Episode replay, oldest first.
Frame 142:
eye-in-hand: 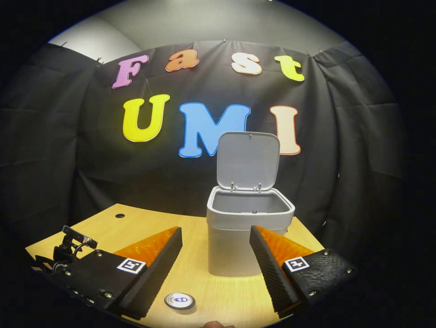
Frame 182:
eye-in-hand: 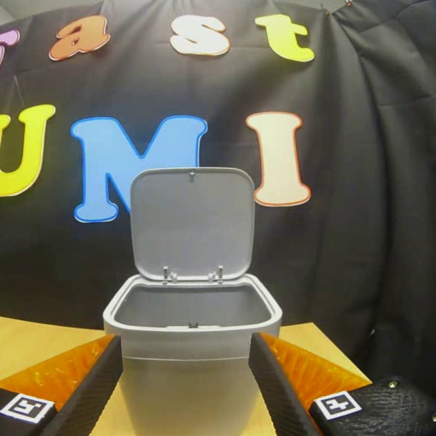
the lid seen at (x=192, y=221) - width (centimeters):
19.8
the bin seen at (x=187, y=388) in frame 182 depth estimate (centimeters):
25.7
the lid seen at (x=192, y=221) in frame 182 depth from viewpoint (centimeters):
42.8
